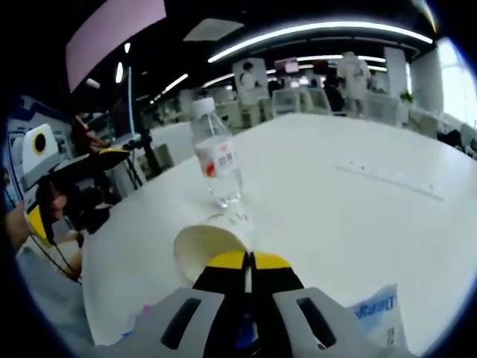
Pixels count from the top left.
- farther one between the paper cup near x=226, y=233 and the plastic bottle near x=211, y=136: the plastic bottle
